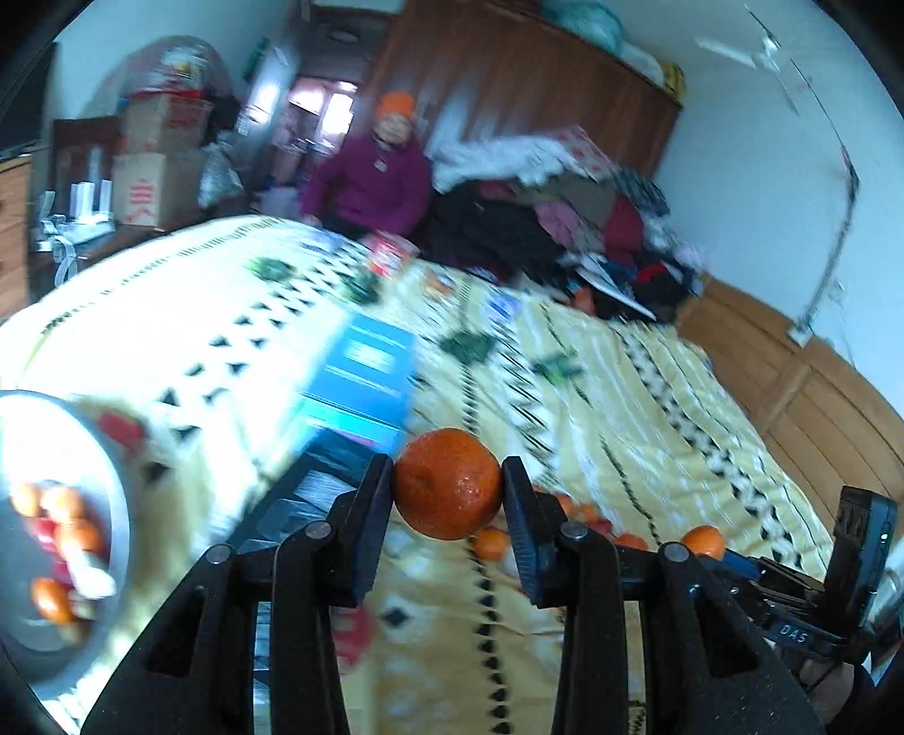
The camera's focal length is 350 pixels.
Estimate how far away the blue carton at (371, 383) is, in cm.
29.4
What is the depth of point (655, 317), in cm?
136.8
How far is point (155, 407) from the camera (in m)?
0.299
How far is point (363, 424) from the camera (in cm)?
24.5
